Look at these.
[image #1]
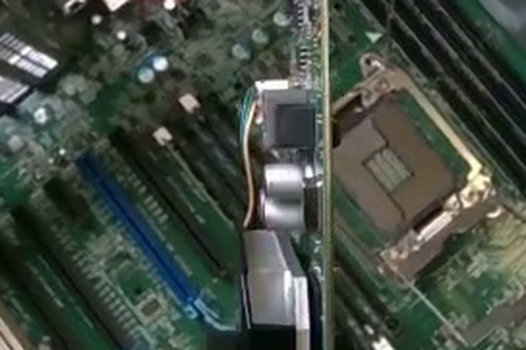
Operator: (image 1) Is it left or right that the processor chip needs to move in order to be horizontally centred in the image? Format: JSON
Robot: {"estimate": "left"}
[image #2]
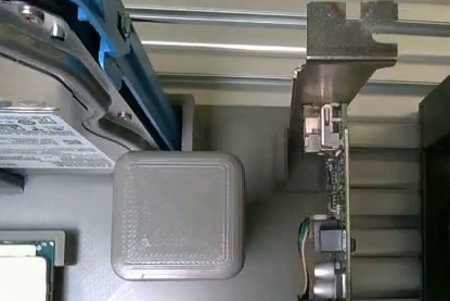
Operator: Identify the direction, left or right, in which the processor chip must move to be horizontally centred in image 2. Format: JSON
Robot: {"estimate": "right"}
